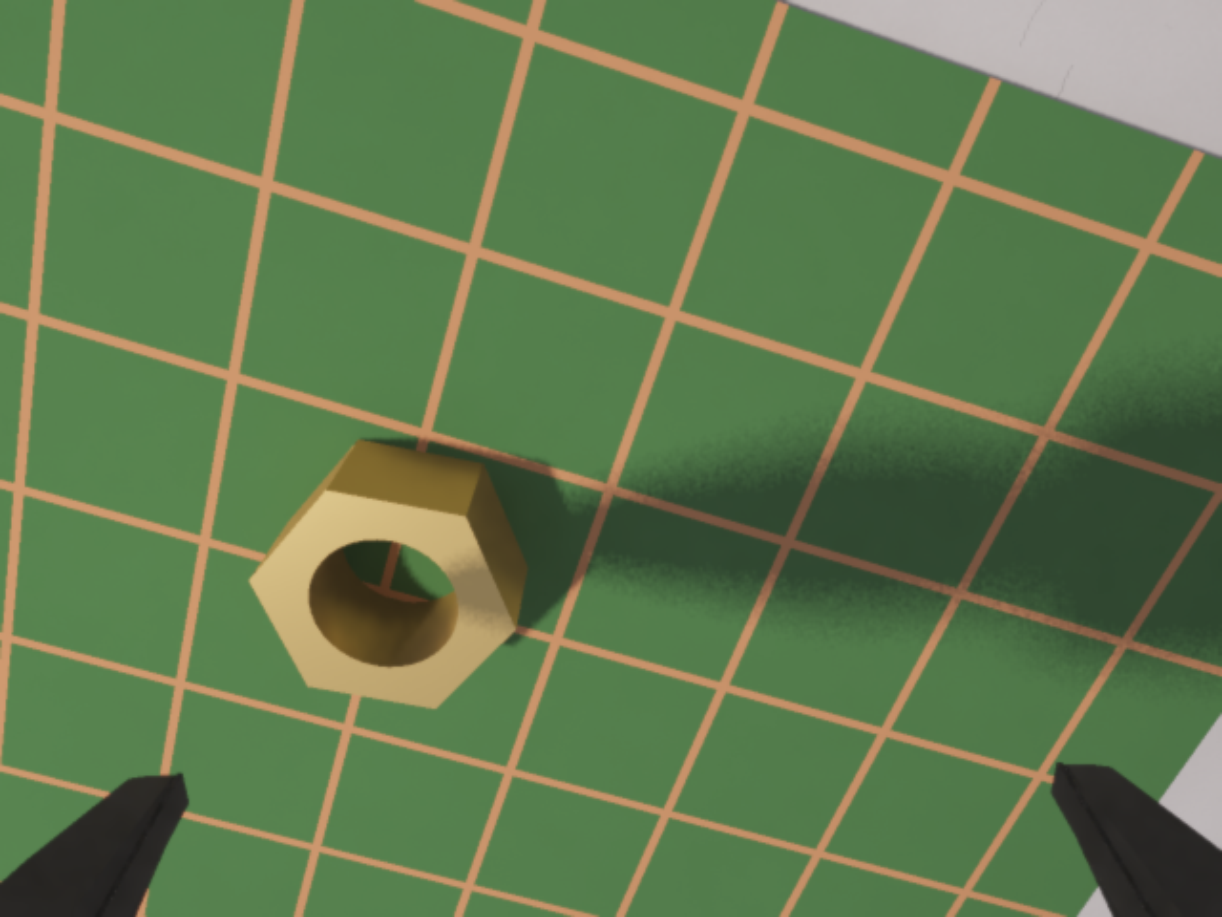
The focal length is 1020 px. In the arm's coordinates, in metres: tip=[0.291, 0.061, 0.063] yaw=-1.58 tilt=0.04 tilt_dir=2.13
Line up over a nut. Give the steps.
Nut: pixel (375, 625)
Going straight down, the gripper lands at: (626, 526)
Error right in the picture ≈ -0.046 m
Error up in the picture ≈ -0.015 m
Picture right, in the arm's axes = (cos(yaw), sin(yaw)) = (cos(-1.58), sin(-1.58)) = (-0.009, -1.000)
Picture up, in the arm's axes = (-sin(yaw), cos(yaw)) = (1.000, -0.009)
Move = error right * picture right + error up * picture up = -0.046 * (-0.009, -1.000) + (-0.015) * (1.000, -0.009) = (-0.015, 0.046) m
Goal = tip + move = (0.291, 0.061) + (-0.015, 0.046) = (0.276, 0.107) m
Length of the move = sqrt((-0.015)^2 + 0.046^2) = 0.048 m
Lined up before the move (within 0.02 m)? 0.048 >= 0.02, so no
